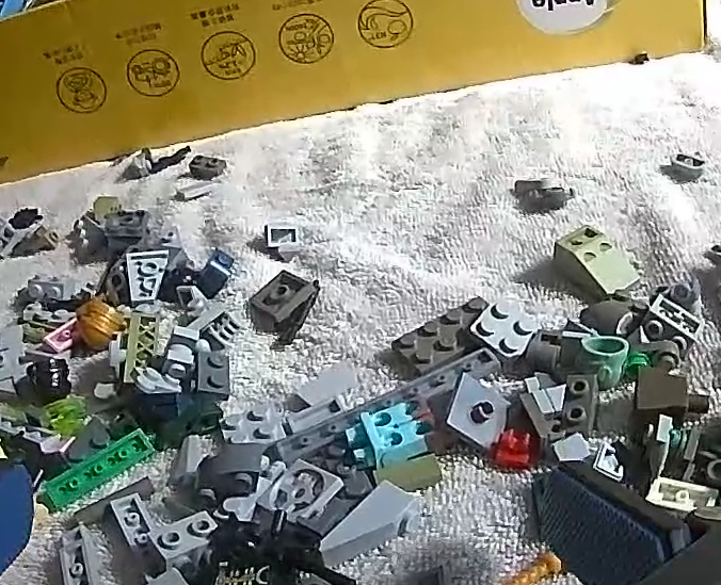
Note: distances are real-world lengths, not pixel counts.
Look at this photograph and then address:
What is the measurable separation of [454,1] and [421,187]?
0.12m

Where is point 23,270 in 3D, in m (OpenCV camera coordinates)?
(-0.144, -0.009, 0.321)

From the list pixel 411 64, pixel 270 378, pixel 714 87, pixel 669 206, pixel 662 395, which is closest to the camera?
pixel 662 395

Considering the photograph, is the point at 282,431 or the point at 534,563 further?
the point at 282,431

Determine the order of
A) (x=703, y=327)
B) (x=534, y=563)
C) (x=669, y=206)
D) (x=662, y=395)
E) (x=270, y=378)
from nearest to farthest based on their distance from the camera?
(x=534, y=563)
(x=662, y=395)
(x=703, y=327)
(x=270, y=378)
(x=669, y=206)

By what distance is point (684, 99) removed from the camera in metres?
0.34

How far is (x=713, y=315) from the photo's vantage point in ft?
0.71

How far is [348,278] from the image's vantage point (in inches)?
10.41

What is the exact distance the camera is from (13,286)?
0.31m

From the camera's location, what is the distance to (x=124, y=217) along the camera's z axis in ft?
1.05

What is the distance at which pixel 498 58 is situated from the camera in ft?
1.31

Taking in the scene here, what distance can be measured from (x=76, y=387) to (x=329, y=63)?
0.741 feet

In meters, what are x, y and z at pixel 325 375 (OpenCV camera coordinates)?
(-0.010, 0.024, 0.229)

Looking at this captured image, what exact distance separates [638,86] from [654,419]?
221 millimetres

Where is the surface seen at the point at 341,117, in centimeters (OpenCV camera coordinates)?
(-0.9, -8.7, 39.0)

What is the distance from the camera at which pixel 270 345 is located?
249 millimetres

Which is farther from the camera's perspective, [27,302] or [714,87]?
[714,87]

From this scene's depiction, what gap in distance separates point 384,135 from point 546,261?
135 mm

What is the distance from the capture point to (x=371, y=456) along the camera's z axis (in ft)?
0.64

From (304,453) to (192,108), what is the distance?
0.845 feet

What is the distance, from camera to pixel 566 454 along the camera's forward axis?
18.3cm

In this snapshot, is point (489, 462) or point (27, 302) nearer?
point (489, 462)

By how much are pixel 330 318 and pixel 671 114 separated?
190 millimetres
